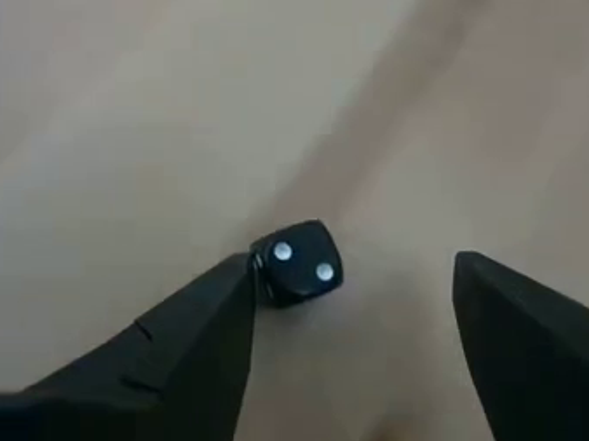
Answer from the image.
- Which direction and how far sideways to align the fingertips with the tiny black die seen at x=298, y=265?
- 1.2cm to the left
